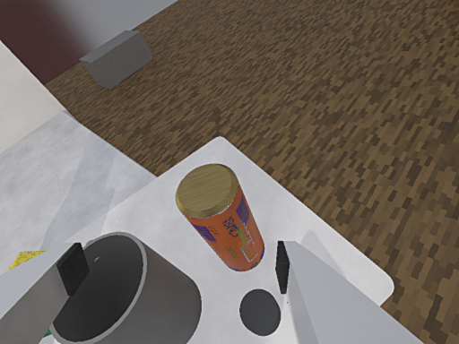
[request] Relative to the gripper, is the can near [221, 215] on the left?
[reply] no
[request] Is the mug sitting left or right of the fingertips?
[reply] Going by the photo, left.
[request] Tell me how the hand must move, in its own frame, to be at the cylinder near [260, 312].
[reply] 5.2 cm to the right, 12.9 cm down and 6.7 cm forward to reach the cylinder near [260, 312].
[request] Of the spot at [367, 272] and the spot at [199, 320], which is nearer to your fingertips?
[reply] The answer is the spot at [199, 320].
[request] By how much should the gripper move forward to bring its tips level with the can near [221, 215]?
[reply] 6.4 cm forward.
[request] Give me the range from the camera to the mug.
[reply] It's roughly 24.8 cm from the lens.
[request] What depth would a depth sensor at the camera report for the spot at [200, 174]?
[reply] Looks like 20.0 cm.
